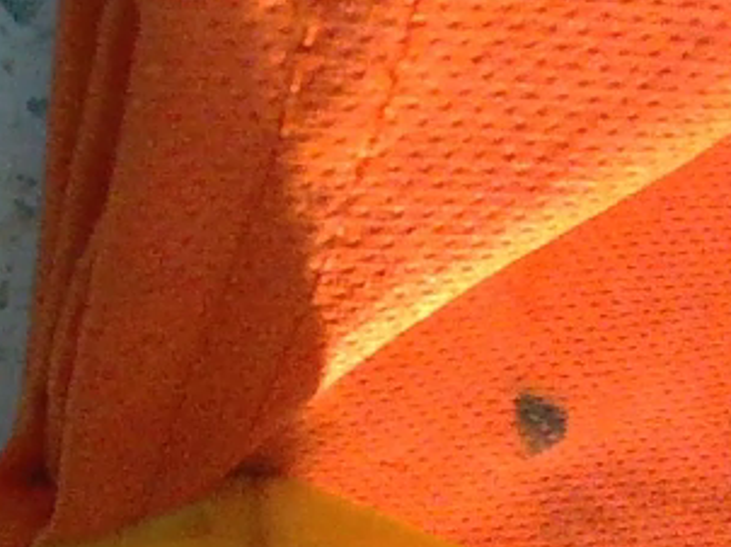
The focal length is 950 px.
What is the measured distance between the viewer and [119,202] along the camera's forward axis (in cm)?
6.2

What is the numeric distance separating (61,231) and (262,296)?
0.02 m

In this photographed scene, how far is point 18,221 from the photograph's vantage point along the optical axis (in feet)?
0.23

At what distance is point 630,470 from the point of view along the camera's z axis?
10.2cm

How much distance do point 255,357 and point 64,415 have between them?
0.050 ft

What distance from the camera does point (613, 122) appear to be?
0.239ft

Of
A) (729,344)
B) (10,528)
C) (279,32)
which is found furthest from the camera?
(729,344)

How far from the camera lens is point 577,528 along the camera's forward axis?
0.333 ft

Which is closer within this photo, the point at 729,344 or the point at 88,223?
the point at 88,223

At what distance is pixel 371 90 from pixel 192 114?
0.040 feet

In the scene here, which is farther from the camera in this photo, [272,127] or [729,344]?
[729,344]

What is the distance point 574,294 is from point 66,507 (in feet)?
0.17

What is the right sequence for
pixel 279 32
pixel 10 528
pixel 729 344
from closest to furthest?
pixel 279 32
pixel 10 528
pixel 729 344

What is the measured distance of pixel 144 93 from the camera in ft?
0.19

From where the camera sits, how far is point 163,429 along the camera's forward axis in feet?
0.24

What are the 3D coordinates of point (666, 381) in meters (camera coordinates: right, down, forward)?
(0.030, 0.011, 0.101)

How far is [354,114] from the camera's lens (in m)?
0.06

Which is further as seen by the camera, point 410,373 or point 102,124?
point 410,373

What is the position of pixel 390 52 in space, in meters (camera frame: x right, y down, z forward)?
(0.002, -0.015, 0.062)

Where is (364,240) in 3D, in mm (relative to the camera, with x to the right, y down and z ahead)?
(0, -2, 69)

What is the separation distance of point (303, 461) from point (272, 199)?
32 millimetres

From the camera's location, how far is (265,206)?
0.07m
